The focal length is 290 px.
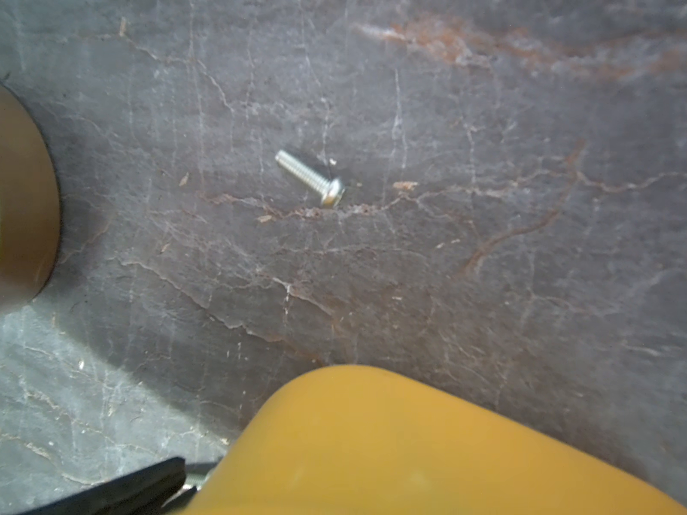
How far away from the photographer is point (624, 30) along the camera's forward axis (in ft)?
0.254

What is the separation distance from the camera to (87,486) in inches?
5.09

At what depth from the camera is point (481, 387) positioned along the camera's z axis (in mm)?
97

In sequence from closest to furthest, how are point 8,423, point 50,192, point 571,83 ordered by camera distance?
point 571,83, point 50,192, point 8,423

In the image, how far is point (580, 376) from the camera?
0.302ft

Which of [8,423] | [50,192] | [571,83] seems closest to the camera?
[571,83]

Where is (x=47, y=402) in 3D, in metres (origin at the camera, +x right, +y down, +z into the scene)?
(-0.136, 0.062, 0.126)

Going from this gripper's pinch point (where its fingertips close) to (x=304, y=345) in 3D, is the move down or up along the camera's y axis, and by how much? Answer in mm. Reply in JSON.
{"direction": "up", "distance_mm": 19}

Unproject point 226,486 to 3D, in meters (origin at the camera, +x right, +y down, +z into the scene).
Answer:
(-0.026, 0.046, 0.063)

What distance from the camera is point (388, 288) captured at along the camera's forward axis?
9.6 cm

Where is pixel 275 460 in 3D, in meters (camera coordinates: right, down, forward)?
(-0.016, 0.045, 0.068)

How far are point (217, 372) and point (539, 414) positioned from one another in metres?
0.112

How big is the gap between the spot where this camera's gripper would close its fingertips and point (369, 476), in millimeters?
29

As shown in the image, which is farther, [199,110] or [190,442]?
[190,442]

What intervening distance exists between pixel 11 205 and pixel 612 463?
21.3 cm

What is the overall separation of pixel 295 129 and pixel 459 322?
7.9cm

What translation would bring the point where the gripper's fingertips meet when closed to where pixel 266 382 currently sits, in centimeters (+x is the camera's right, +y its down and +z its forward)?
(-2.5, -0.5, 1.2)

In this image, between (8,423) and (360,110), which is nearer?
(360,110)

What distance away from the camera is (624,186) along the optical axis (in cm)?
8.3

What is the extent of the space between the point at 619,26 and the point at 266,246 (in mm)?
115

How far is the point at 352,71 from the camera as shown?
0.088m

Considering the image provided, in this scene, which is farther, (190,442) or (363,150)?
(190,442)

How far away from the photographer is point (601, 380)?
0.091 meters

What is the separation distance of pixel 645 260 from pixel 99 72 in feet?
0.611

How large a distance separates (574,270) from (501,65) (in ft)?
0.193

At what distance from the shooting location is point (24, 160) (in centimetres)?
9.9

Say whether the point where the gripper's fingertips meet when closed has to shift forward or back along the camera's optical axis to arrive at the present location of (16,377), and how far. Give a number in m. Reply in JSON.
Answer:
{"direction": "forward", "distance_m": 0.031}
